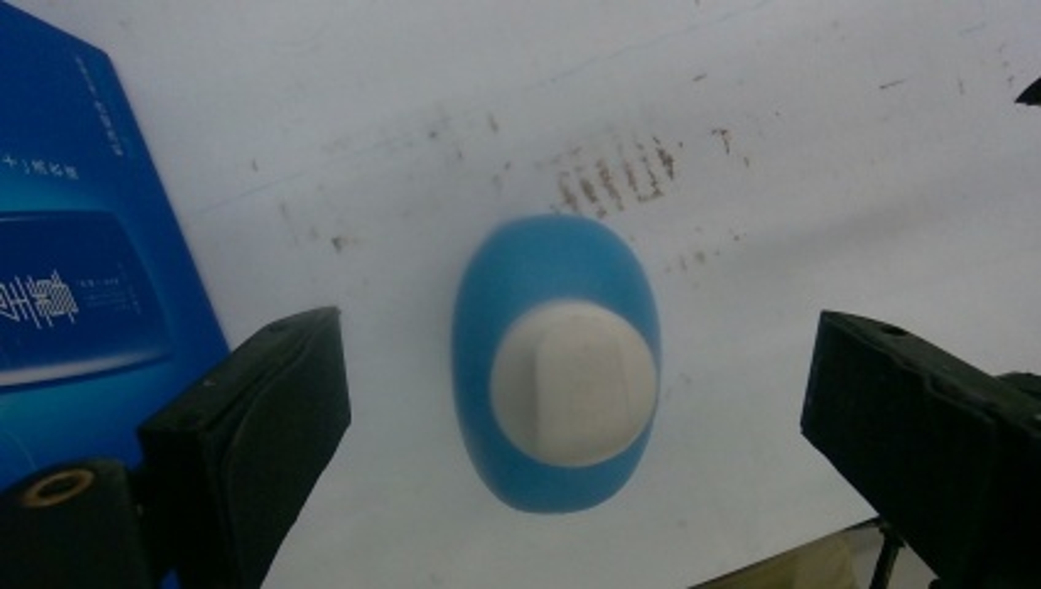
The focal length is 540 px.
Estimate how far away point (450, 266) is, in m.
0.287
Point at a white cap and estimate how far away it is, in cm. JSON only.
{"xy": [573, 371], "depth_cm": 10.2}
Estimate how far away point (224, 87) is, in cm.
27.3
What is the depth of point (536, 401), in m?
0.103
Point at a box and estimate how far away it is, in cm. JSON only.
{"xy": [109, 330], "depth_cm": 20.6}
